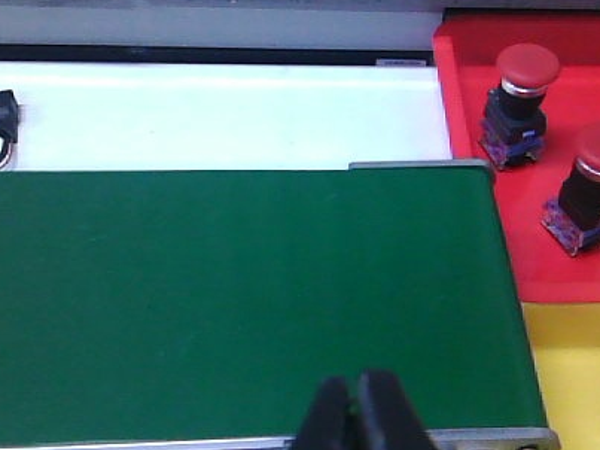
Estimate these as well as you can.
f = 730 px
### Please tell me the depth of the small black connector at <2, 113> as seen from the camera.
[A] 0.503m
[B] 0.250m
[A] 0.503m

### Is the surface at <502, 273> more than 0.16m from where the picture was taken?
[A] Yes
[B] No
[A] Yes

### distance from camera to the yellow tray at <581, 368>?
[A] 0.220m
[B] 0.384m
[B] 0.384m

### Estimate how far from the lens the surface at <503, 143> is.
[A] 0.222m
[B] 0.460m
[B] 0.460m

### Which has more distance from the camera: the surface at <18, 82> or the surface at <267, 276>?
[A] the surface at <267, 276>
[B] the surface at <18, 82>
[B] the surface at <18, 82>

### What is the distance between the camera and the surface at <297, 91>?
[A] 0.537m
[B] 0.179m
[C] 0.310m
[D] 0.930m
[A] 0.537m

### What's the depth to the surface at <593, 178>?
[A] 0.086m
[B] 0.182m
[C] 0.387m
[C] 0.387m

### The yellow tray at <581, 368> is how far from the small black connector at <2, 113>?
[A] 0.395m
[B] 0.761m
[A] 0.395m

